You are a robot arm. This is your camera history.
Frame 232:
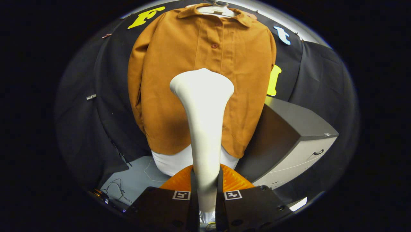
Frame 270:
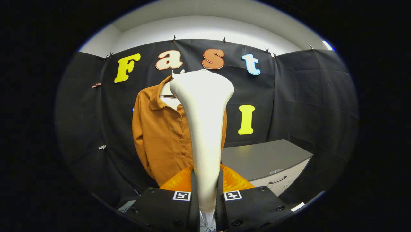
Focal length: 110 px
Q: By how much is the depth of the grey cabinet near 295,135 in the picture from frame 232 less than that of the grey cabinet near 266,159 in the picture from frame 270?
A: 0.270 m
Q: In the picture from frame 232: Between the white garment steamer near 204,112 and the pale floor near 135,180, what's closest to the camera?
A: the white garment steamer
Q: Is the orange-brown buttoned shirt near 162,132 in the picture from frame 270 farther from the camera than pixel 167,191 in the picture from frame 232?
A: yes
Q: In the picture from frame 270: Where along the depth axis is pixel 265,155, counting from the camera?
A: 0.469 m
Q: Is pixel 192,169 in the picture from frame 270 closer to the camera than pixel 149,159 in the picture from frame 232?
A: yes
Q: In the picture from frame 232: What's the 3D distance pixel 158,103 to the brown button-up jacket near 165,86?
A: 0.054 m
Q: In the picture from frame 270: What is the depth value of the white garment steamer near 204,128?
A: 0.106 m
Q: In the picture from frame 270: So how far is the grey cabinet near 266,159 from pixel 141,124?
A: 0.617 m
